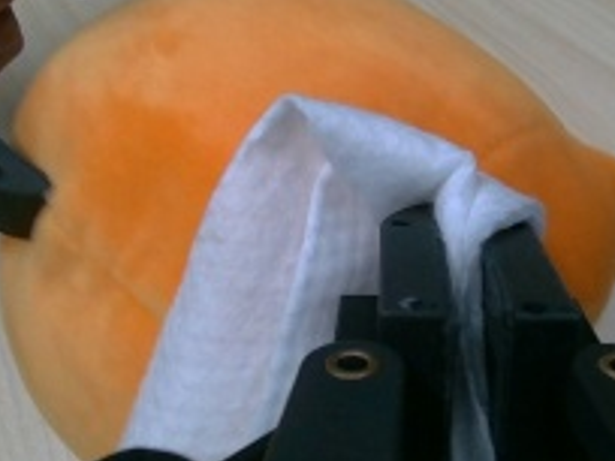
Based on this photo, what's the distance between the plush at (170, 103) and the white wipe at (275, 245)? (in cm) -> 4.6 cm
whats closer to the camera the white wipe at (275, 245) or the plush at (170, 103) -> the white wipe
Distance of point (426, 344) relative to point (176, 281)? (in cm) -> 4.2 cm
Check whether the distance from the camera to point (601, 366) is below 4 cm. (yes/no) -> no
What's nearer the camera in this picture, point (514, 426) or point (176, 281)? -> point (514, 426)
